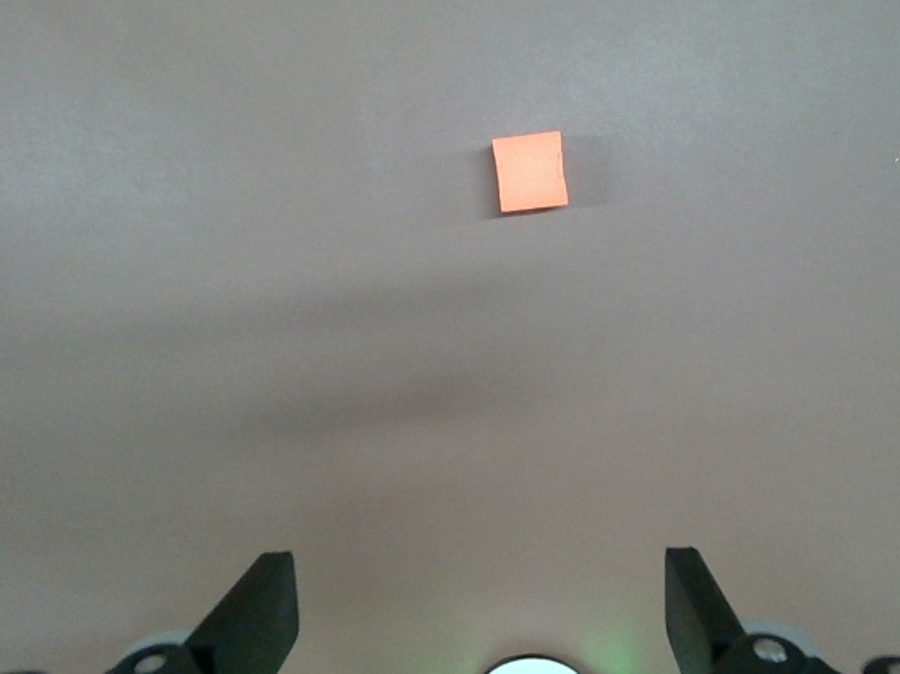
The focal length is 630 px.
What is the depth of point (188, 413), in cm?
66.3
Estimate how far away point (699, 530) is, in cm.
69.1
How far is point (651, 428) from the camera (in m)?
0.662
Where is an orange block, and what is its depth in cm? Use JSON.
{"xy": [531, 177], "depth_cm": 57.3}
